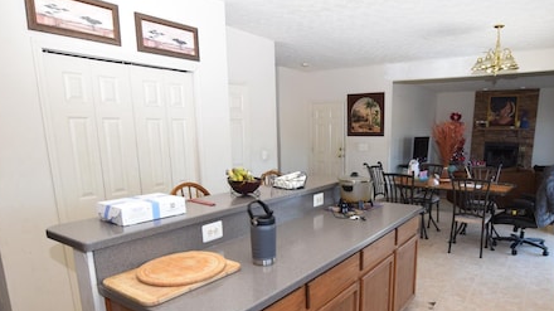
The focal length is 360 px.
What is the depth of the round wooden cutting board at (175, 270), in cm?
143.1
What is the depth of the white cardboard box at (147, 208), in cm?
156.5
